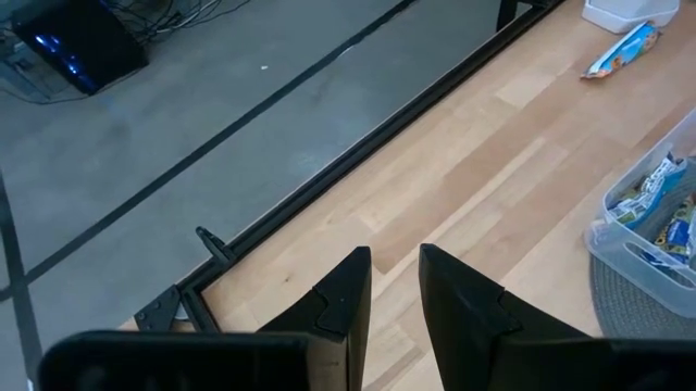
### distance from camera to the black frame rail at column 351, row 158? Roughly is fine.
51 centimeters

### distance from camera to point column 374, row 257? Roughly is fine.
44 centimeters

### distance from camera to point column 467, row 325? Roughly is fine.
7 centimeters

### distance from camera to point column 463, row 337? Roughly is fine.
7 centimeters

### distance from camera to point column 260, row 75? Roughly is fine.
212 centimeters

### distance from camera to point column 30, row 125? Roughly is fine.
239 centimeters

